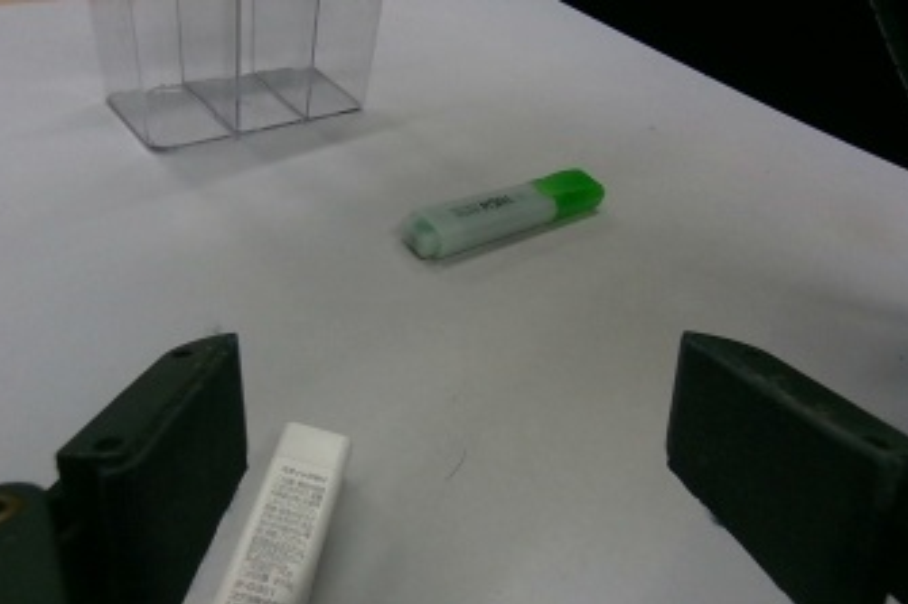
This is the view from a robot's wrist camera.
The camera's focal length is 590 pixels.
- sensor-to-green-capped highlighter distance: 25.6 cm.
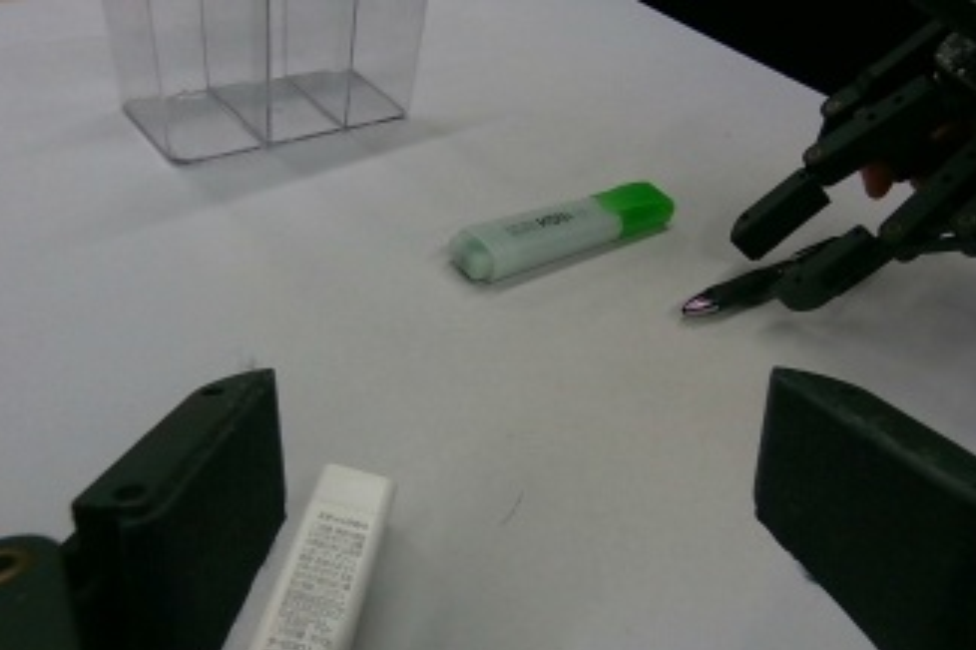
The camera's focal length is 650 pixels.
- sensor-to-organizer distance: 26.2 cm.
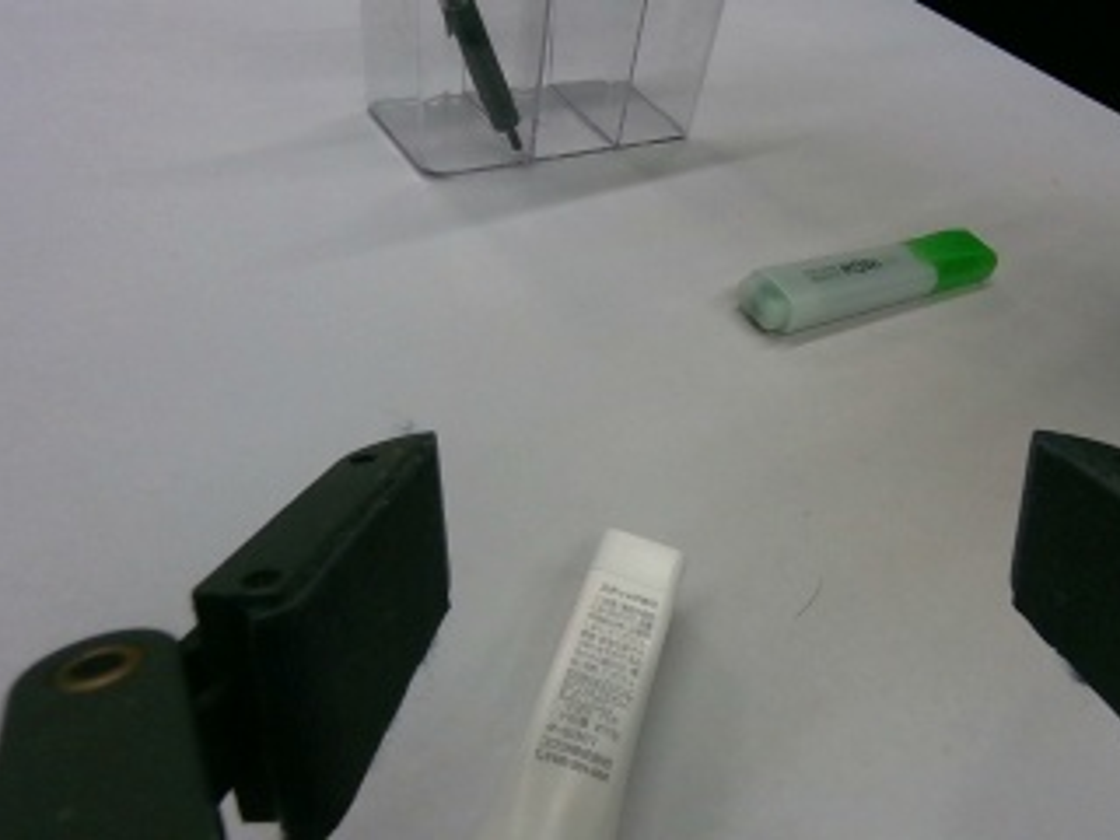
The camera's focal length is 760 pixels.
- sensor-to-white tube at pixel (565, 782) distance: 12.7 cm.
